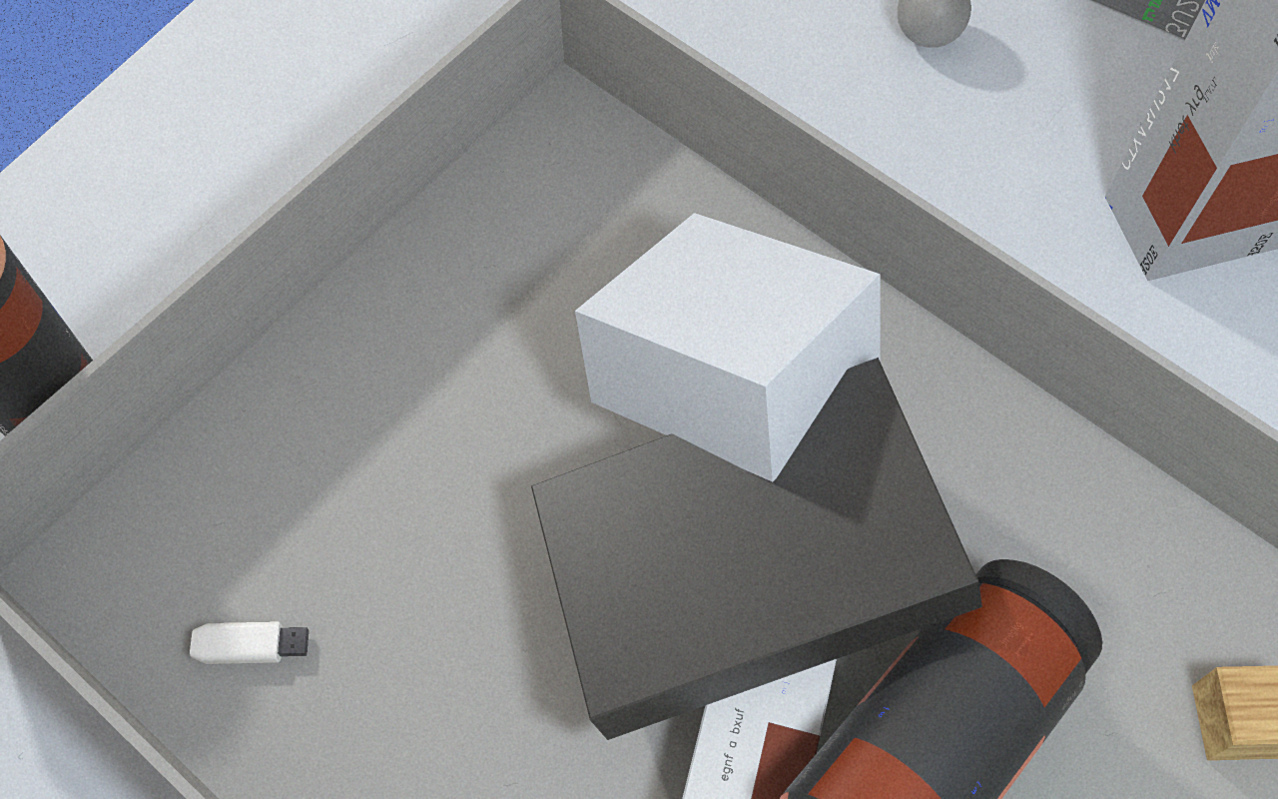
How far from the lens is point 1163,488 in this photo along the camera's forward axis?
0.660 metres

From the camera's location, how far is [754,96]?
2.209 ft

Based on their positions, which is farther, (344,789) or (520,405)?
(520,405)

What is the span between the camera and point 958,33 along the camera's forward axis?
2.497ft

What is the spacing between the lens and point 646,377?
0.593 m

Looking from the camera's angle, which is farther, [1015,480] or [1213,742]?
[1015,480]

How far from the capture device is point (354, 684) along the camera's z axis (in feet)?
2.031

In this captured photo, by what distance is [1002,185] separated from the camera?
741mm

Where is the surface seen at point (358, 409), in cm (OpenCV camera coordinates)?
(-13.5, 0.5, 67.9)

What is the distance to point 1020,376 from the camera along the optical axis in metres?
0.687

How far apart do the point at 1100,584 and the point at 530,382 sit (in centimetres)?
28.2

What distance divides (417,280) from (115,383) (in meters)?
0.158

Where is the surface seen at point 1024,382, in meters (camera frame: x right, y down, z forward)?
(0.188, -0.009, 0.685)

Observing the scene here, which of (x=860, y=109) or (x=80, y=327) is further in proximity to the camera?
(x=860, y=109)

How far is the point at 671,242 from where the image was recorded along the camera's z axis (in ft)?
2.060

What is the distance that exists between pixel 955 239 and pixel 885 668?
0.197 metres

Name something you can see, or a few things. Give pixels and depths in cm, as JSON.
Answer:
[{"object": "plug", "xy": [247, 642], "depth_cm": 61.7}]

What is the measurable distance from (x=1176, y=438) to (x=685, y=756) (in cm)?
26.4
